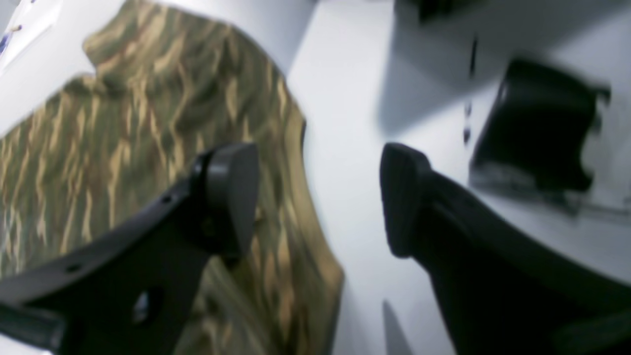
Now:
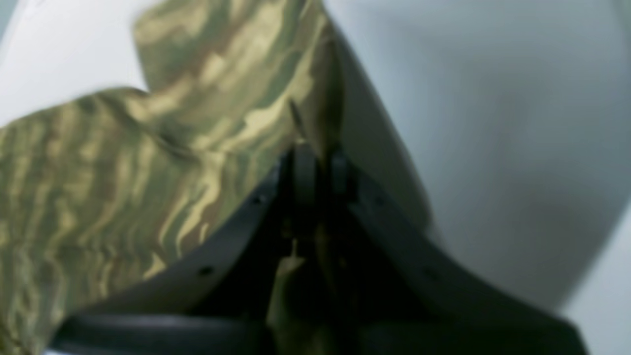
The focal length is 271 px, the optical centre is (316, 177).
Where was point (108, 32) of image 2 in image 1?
[71, 50]
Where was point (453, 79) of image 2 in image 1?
[256, 16]
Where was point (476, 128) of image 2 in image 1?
[265, 30]
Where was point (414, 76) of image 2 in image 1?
[241, 20]
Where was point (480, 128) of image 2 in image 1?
[267, 30]
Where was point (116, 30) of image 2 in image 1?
[77, 47]
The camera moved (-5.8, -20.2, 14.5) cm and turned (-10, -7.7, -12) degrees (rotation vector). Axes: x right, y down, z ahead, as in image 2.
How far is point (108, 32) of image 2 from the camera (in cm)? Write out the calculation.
Match in image 1: (71, 50)
Lens distortion: small
With the camera's turn undone = (71, 50) rotated by (10, 7.7, 12) degrees = (143, -43)
Shift in y = -43 - 32 = -75 px
Pixels from centre = -43 - 177 = -220 px
Depth = (focal length * move down - pixels from centre * move ahead) / shift = (271 * (-20.2) - (-220) * 14.5) / (-75) = (-5474.2 - (-3190)) / (-75) = -2284.2 / (-75) = 30.5 cm
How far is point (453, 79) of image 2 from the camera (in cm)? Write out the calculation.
Match in image 1: (256, 16)
Lens distortion: small
With the camera's turn undone = (256, 16) rotated by (10, 7.7, 12) degrees = (332, -60)
Shift in y = -60 - 79 = -139 px
Pixels from centre = -60 - 177 = -237 px
Depth = (focal length * move down - pixels from centre * move ahead) / shift = (271 * (-20.2) - (-237) * 14.5) / (-139) = (-5474.2 - (-3436.5)) / (-139) = -2037.7 / (-139) = 14.7 cm
